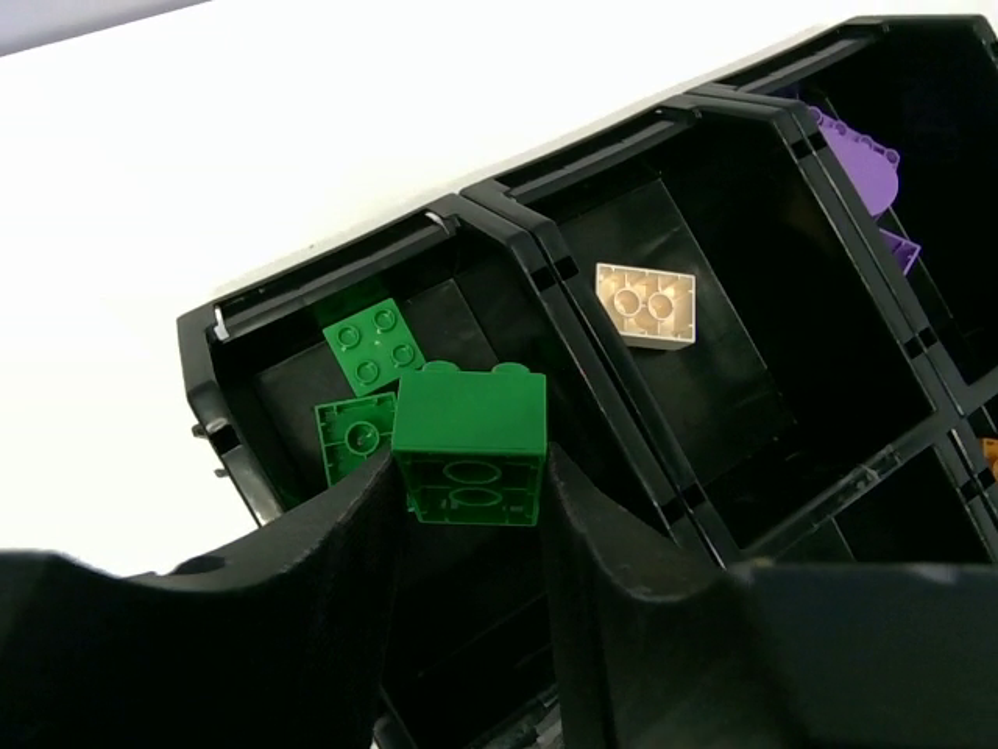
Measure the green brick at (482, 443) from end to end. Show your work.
True size ≈ 3.3 cm
Opposite edges: (392, 442), (546, 445)
Size in the image = √((546 - 392)² + (445 - 442)²) = 154 px
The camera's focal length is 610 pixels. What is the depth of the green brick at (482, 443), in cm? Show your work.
Depth = focal length × true size / size in the image = 610 × 3.3 / 154 = 13.1 cm
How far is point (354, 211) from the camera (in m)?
0.273
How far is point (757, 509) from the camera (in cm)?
23.6
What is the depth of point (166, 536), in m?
0.243
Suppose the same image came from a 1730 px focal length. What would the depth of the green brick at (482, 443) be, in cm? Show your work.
Depth = focal length × true size / size in the image = 1730 × 3.3 / 154 = 37.1 cm
